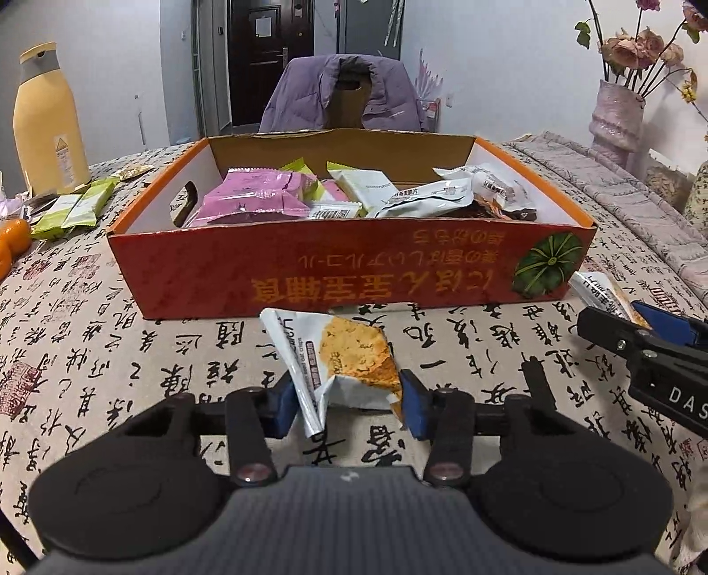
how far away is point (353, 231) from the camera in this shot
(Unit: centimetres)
16.8 centimetres

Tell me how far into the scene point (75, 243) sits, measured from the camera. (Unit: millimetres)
281 millimetres

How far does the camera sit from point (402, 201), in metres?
0.213 metres

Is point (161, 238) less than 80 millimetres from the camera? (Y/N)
N

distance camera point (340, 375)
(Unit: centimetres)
13.6 centimetres

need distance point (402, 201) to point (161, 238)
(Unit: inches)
5.9 inches

